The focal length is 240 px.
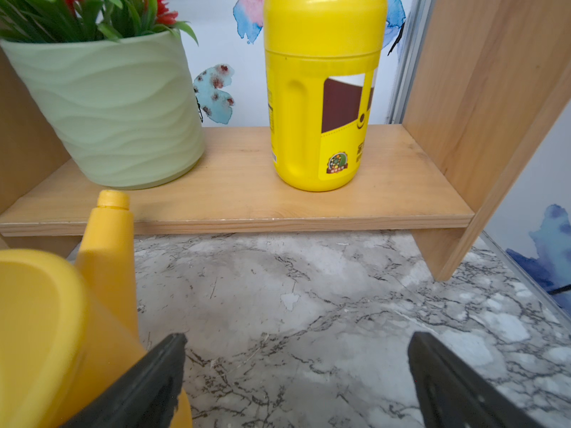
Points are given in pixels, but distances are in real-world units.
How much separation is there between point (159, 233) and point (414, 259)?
0.749 feet

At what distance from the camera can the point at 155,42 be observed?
0.145 meters

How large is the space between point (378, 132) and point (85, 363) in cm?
27.7

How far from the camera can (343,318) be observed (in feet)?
0.634

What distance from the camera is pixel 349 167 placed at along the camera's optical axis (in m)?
0.178

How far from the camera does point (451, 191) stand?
0.606ft

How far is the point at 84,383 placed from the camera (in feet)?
0.219

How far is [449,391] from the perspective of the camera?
70mm

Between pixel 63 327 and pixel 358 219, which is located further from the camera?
pixel 358 219

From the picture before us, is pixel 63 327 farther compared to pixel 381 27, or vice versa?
pixel 381 27

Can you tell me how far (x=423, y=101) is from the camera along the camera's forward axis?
234 mm

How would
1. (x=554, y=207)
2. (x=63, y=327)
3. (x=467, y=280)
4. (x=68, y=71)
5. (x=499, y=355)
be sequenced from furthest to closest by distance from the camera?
(x=554, y=207), (x=467, y=280), (x=499, y=355), (x=68, y=71), (x=63, y=327)

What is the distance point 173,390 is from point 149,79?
15.6 centimetres

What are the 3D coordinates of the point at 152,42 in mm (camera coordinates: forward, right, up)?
(143, -79, 95)

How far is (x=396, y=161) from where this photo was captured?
21.8cm

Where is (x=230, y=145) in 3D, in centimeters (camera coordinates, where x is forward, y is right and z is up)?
(24.0, -5.5, 6.4)

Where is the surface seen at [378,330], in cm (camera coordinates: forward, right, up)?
(18.7, 7.3, -8.5)

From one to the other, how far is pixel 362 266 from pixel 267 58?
0.180 metres

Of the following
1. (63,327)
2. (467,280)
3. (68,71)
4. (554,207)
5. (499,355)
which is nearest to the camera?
(63,327)

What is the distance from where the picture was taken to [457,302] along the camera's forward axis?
20.4 cm

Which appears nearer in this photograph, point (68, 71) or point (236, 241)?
point (68, 71)

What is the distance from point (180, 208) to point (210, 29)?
32.6cm

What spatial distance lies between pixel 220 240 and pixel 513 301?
0.885ft
